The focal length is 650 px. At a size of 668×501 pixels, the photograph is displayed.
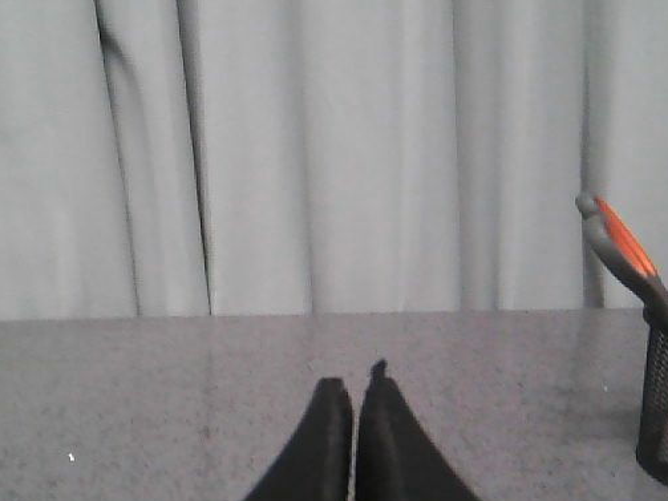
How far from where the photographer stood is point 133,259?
2.213ft

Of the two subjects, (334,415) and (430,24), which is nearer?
(334,415)

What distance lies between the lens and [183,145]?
637mm

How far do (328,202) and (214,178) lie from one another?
12.3 cm

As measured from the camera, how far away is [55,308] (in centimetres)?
67.4

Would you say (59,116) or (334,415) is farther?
(59,116)

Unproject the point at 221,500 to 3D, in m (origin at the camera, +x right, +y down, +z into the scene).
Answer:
(-0.063, 0.139, 0.372)

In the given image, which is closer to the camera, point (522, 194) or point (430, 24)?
point (430, 24)

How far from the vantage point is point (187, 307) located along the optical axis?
0.68 metres

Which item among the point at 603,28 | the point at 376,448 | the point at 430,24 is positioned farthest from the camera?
the point at 603,28

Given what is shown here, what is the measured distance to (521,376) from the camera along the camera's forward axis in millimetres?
527

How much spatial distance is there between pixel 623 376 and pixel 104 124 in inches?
20.26

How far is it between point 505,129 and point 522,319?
19.3cm

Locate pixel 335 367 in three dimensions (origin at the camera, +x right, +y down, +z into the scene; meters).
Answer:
(0.001, 0.098, 0.549)

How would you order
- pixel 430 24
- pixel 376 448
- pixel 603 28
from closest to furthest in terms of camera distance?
1. pixel 376 448
2. pixel 430 24
3. pixel 603 28

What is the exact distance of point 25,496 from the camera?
1.249 feet

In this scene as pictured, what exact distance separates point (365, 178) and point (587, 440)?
344 mm

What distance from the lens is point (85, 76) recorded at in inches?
24.19

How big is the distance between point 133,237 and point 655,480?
506 millimetres

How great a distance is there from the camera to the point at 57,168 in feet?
2.08

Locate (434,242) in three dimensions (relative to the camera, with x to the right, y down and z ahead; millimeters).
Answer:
(104, -8, 672)

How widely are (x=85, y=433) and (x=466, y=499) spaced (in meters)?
0.42

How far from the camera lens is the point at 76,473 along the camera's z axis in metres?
0.40
